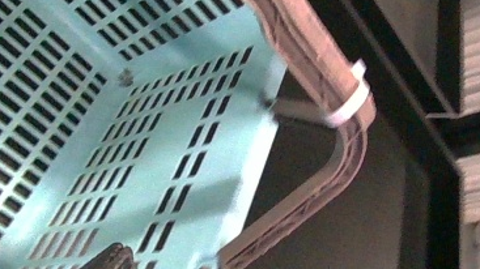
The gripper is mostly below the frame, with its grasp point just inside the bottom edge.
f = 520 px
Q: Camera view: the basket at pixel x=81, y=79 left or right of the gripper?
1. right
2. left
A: 2
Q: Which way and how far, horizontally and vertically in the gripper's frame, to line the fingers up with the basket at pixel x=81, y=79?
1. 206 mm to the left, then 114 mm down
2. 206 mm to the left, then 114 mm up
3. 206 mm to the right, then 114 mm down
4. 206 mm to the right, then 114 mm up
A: 1
